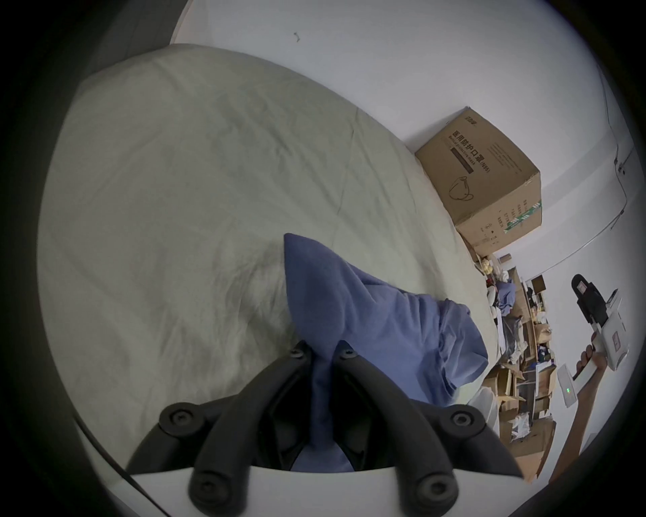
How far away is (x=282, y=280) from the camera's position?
0.533 feet

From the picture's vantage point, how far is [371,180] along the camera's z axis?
352mm

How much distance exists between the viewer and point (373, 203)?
1.027ft

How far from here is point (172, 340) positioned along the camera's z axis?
0.309 ft

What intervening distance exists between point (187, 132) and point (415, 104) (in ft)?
3.59

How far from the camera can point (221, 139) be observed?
0.19m

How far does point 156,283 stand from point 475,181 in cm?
103.7

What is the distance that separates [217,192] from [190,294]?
3.91 inches

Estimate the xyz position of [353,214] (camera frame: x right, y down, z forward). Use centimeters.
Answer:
(4.3, -6.4, 26.4)

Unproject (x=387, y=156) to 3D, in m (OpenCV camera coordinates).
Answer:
(0.201, -0.324, 0.521)

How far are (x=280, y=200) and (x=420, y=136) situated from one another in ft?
3.79

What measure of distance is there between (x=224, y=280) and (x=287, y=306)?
0.06 m

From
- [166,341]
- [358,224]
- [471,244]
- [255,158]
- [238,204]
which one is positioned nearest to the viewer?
[166,341]

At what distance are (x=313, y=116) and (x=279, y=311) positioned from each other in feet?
1.39

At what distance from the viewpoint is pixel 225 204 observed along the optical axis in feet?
0.52

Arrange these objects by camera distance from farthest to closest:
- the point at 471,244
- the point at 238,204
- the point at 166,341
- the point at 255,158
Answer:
the point at 471,244 > the point at 255,158 > the point at 238,204 > the point at 166,341

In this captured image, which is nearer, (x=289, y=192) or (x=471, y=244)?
(x=289, y=192)

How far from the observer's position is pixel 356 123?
1.730ft

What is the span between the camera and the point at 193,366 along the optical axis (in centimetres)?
9.5

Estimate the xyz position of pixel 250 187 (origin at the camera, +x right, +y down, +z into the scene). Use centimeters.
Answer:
(-7.7, -7.6, 18.2)

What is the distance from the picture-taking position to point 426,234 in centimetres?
40.8

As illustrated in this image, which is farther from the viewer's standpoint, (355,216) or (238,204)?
(355,216)

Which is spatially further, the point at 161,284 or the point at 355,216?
the point at 355,216
